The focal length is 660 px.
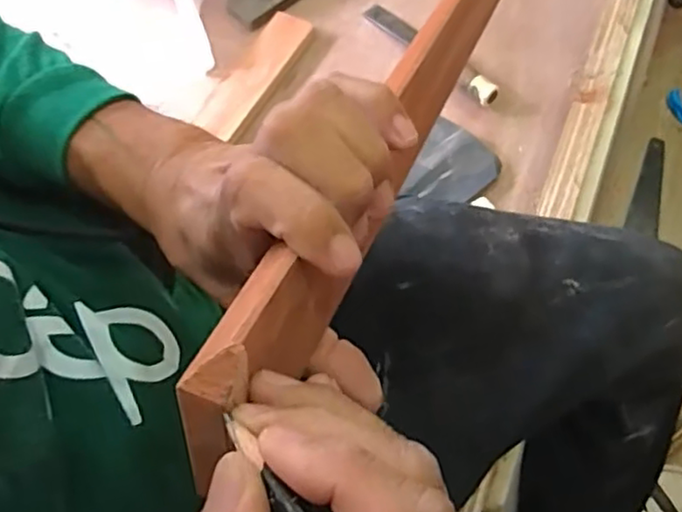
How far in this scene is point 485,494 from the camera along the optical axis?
1.745 feet

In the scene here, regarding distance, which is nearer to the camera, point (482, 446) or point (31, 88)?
point (31, 88)

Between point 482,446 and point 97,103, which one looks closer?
point 97,103

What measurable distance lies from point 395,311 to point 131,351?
19.1 cm

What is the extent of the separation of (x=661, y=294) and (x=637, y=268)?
25 mm

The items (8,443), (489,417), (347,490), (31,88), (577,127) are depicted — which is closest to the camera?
(347,490)

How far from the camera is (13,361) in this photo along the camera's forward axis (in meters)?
0.271

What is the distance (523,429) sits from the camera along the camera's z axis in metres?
0.476

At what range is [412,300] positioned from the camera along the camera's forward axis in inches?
18.70

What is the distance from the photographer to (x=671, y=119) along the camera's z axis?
1.079 m

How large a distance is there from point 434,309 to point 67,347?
0.821 ft

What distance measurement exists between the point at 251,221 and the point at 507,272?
0.974 feet

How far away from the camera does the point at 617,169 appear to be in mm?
1017

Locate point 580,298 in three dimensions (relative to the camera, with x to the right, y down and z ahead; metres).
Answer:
(0.174, 0.031, 0.463)

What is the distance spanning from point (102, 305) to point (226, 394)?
7.66 inches

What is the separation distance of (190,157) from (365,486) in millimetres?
206

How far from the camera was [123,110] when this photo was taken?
35.0 cm

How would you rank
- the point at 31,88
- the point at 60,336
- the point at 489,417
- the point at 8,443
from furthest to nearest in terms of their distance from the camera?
the point at 489,417 → the point at 31,88 → the point at 60,336 → the point at 8,443

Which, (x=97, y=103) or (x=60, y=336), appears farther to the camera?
(x=97, y=103)

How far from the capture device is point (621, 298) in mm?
461

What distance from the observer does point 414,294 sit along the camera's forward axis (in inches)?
18.71

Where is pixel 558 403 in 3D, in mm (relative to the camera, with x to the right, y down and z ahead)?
(160, 108, 469)

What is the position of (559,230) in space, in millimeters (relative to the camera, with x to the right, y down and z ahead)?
(169, -20, 495)
